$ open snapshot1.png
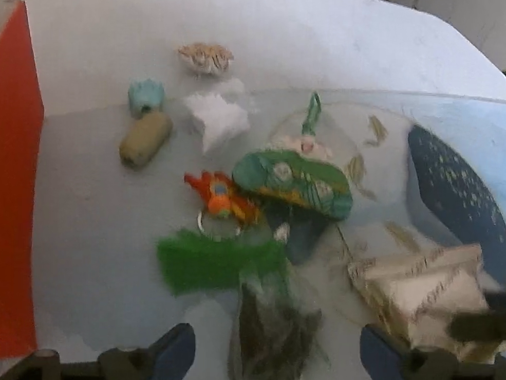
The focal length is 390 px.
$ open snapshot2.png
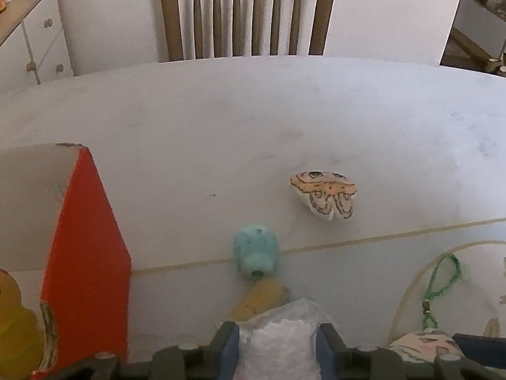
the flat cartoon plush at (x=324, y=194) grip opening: 4 centimeters.
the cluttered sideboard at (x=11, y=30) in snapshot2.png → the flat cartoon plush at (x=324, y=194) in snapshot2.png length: 65 centimeters.
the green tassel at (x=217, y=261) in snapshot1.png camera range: 22 centimeters.
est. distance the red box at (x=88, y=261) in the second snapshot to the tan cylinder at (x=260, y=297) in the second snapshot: 10 centimeters.
